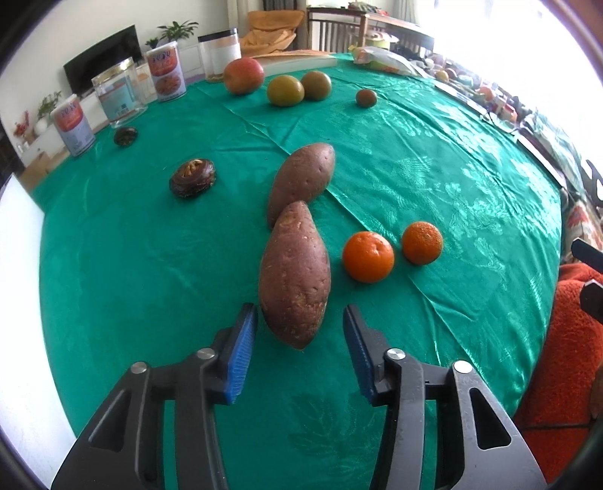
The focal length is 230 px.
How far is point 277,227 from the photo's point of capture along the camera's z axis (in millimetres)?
134

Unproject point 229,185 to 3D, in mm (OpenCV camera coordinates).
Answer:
(-61, -56, 195)

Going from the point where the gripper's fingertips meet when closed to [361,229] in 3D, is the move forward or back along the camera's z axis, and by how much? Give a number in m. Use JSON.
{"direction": "forward", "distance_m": 0.040}

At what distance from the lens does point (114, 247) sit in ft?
0.53

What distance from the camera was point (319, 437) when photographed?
3.88 inches

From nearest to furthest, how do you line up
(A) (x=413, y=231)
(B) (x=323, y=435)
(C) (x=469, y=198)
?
1. (B) (x=323, y=435)
2. (A) (x=413, y=231)
3. (C) (x=469, y=198)

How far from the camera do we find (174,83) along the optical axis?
305 mm

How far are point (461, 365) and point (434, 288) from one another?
9.2 centimetres

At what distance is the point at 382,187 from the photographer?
0.643 ft

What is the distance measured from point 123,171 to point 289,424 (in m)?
0.31

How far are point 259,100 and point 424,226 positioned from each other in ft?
0.97

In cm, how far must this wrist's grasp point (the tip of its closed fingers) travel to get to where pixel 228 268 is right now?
5.7

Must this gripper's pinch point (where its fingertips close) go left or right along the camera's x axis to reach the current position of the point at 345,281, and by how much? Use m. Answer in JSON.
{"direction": "right", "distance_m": 0.031}

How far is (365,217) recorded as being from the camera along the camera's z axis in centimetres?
17.7

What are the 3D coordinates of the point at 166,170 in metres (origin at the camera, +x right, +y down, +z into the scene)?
(-0.142, -0.083, 0.211)

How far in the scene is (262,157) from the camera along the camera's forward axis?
216 mm

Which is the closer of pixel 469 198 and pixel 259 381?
pixel 259 381

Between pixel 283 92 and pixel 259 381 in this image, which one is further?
pixel 283 92

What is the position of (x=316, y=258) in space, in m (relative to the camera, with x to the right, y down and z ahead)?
(0.009, 0.005, 0.120)

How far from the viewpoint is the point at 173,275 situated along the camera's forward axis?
0.15m

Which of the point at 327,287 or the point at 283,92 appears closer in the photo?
the point at 327,287

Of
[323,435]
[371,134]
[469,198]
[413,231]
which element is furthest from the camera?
[371,134]

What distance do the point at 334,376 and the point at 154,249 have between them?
0.16 meters

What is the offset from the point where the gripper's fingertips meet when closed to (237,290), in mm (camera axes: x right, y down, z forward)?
(-39, -8, 15)

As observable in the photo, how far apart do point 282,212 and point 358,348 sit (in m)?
0.09

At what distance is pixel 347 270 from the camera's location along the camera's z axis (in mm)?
144

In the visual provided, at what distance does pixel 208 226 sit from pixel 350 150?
0.520 ft
